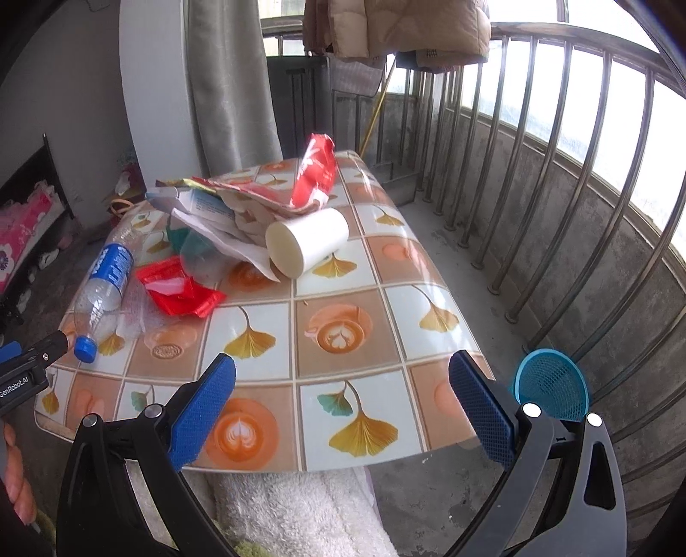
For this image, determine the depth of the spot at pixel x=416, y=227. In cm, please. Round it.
about 126 cm
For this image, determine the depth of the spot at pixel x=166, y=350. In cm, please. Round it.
about 24 cm
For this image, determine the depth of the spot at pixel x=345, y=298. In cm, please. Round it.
about 29 cm
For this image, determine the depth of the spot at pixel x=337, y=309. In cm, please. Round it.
about 28 cm
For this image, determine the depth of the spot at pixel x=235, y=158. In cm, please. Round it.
about 85 cm
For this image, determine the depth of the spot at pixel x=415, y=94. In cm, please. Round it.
about 130 cm
